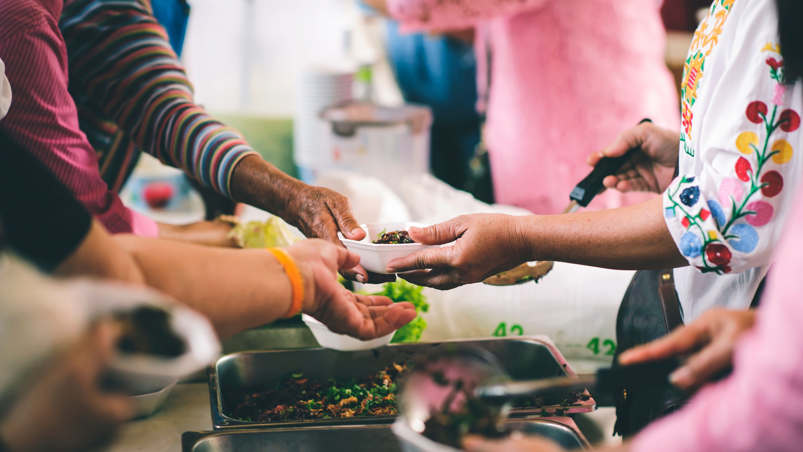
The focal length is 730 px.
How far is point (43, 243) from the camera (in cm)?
62.9
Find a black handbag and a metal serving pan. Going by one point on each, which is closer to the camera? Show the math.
Black handbag: pixel (642, 328), depth ≈ 105.4 cm
Metal serving pan: pixel (352, 437), depth ≈ 92.4 cm
Compare the depths: 92.4 < 105.4
Answer: metal serving pan
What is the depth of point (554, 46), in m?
1.51
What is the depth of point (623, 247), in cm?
90.1
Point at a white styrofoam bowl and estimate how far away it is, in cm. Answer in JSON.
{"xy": [381, 250], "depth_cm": 96.7}
